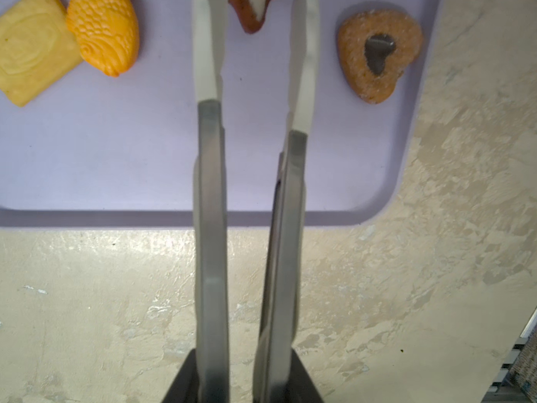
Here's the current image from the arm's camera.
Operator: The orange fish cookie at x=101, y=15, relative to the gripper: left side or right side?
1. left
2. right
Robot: 1. left
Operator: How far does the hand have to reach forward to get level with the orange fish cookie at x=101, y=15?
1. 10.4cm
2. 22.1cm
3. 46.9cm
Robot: 1. 10.4cm
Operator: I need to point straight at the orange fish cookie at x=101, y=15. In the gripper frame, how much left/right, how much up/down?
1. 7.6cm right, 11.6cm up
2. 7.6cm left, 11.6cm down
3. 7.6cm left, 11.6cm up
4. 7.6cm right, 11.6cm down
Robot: 3. 7.6cm left, 11.6cm up
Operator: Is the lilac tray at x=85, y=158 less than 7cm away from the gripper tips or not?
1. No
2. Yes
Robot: 1. No
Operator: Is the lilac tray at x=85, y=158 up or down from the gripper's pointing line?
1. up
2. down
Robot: 1. up
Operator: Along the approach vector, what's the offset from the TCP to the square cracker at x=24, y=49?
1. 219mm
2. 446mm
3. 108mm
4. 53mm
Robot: 3. 108mm
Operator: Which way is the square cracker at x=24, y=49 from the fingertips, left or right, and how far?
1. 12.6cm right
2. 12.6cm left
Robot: 2. 12.6cm left
